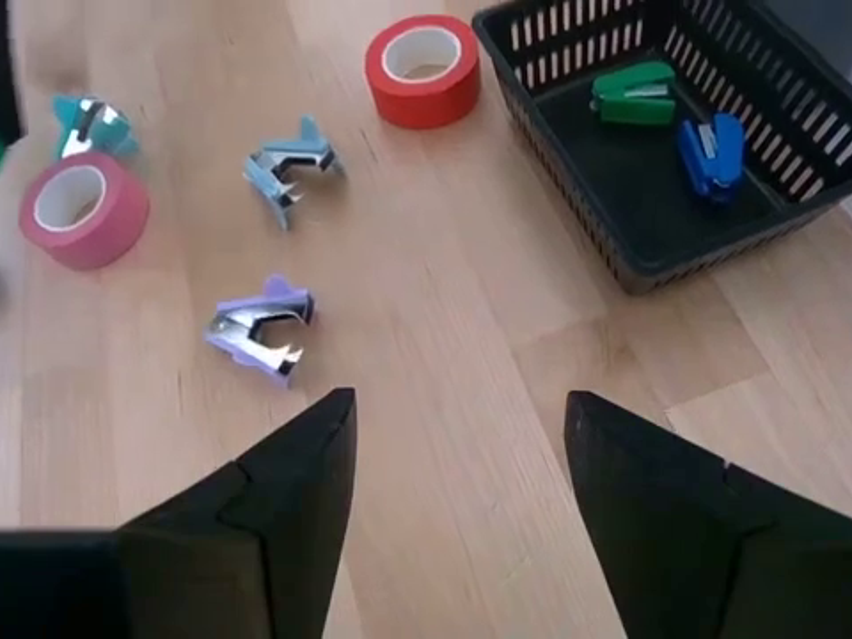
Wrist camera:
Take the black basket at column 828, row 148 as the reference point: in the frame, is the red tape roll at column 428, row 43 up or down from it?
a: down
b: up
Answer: b
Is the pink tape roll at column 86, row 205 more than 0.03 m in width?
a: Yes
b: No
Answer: a
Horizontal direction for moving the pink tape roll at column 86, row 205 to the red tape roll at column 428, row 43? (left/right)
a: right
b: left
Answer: a
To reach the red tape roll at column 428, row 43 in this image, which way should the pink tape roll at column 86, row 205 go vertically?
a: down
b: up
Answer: b
